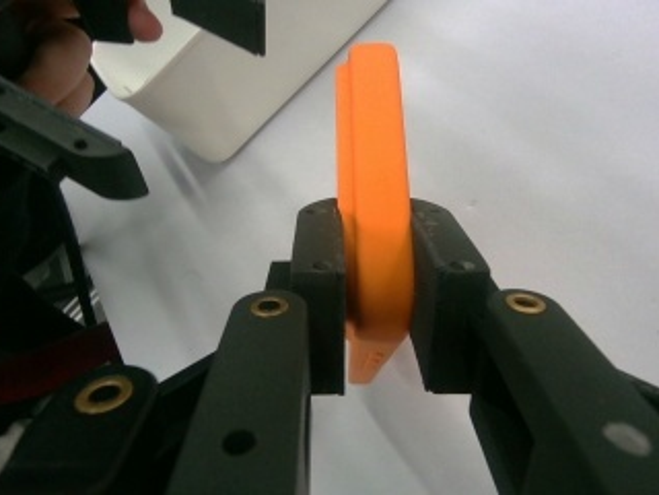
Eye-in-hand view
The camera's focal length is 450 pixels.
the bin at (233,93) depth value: 0.317 meters
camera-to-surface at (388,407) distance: 0.233 meters
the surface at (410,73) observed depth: 0.316 meters
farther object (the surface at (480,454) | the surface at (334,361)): the surface at (480,454)
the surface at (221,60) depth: 0.294 meters
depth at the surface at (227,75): 0.304 meters
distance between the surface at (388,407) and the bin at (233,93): 0.231 meters
